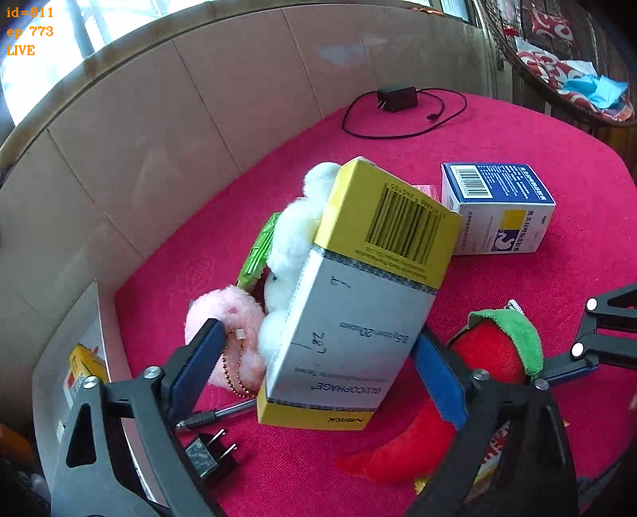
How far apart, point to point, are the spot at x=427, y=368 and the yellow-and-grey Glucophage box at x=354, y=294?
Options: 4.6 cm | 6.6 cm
4.6 cm
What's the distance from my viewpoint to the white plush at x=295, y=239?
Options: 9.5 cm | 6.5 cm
9.5 cm
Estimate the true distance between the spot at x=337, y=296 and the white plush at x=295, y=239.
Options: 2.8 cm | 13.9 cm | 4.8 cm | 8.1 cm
2.8 cm
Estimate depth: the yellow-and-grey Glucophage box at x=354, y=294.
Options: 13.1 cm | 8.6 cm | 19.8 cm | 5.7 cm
8.6 cm
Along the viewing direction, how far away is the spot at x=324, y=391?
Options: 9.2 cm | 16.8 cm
9.2 cm
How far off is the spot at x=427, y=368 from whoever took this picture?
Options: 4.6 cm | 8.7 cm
8.7 cm
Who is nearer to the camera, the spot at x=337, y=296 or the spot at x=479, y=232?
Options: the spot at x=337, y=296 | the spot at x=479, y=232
the spot at x=337, y=296
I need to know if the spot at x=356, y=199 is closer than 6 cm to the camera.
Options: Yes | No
No
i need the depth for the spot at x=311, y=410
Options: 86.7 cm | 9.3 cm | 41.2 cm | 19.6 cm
9.3 cm
